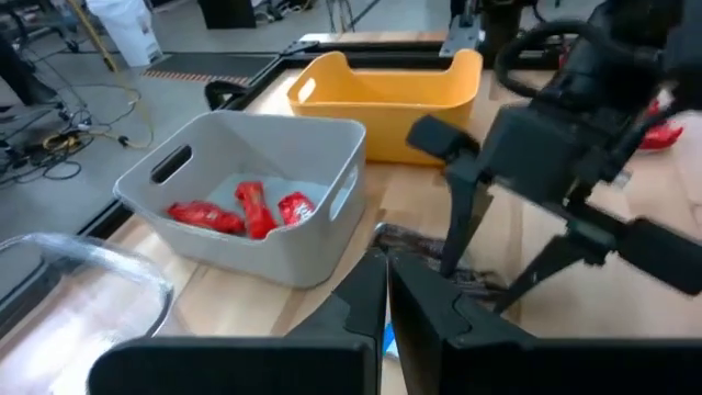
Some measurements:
### i need the depth for the point at (52,35)
I need it in mm.
4313 mm

### How far do you reckon the point at (52,35) is from the point at (465,94) (mm)?
5793 mm

### Which one is closer up, the point at (252,175) or the point at (565,295)?
The point at (565,295)

### Which is at a greater distance from the camera, the point at (76,27) or the point at (465,94)?
The point at (76,27)

### What is the Euclidean distance between the point at (241,213) and the point at (565,295) (mm)?
298 mm

### Depth to the point at (307,157), please. I need it in mm.
369 mm

### How far away does the point at (241,213) sit from the point where this was shot (mm)?
368 mm

